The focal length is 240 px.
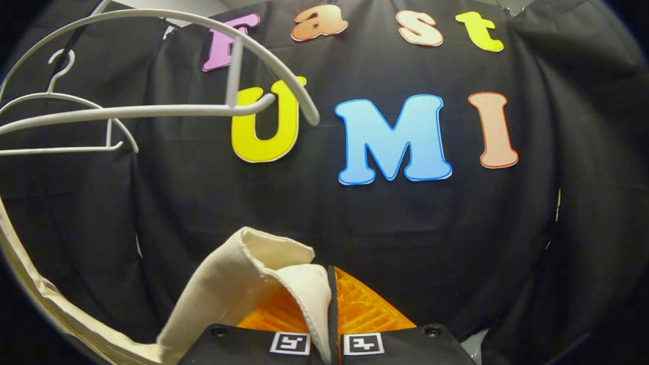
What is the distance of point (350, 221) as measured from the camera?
67.3 cm

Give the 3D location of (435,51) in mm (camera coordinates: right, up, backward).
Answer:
(404, 530, -635)

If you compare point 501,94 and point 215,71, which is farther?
point 215,71

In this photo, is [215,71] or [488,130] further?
[215,71]

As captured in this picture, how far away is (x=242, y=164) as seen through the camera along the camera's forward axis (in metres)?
0.72

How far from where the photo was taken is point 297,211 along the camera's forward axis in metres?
0.69

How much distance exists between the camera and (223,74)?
752 millimetres

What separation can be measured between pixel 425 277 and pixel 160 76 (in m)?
1.43

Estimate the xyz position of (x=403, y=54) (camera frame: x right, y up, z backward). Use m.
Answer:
(0.277, 0.505, -0.658)

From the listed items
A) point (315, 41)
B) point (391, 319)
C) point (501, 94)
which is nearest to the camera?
point (391, 319)

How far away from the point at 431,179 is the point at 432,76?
15.59 inches

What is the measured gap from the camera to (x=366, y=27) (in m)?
0.69

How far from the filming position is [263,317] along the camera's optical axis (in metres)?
0.09

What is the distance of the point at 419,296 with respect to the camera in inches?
25.25

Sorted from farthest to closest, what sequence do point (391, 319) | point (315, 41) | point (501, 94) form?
point (315, 41) > point (501, 94) > point (391, 319)

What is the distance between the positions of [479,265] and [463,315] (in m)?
0.27

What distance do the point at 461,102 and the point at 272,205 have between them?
28.42 inches

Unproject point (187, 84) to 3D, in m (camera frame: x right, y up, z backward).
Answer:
(-0.583, 0.457, -0.765)

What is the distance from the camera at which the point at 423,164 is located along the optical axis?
2.109 ft

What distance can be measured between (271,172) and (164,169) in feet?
1.51

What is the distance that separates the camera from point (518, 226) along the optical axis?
57.8cm

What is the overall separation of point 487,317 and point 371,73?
3.926ft

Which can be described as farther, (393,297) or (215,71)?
(215,71)
